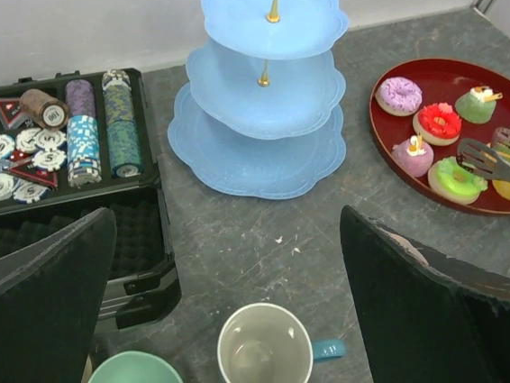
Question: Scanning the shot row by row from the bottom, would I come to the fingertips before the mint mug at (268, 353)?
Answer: No.

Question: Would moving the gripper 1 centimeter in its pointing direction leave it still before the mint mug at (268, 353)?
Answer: yes

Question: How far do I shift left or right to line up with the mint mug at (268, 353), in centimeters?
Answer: 4.2 centimeters right, approximately.

